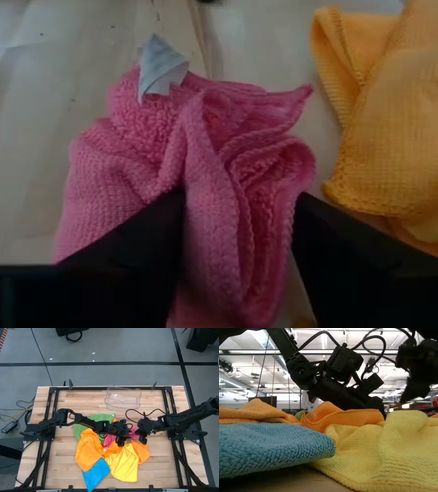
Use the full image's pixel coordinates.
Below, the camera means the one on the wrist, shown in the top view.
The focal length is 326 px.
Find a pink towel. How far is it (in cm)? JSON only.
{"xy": [188, 184], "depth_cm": 9.2}
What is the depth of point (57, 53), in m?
0.217
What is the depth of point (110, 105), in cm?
12.1
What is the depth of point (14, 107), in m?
0.185
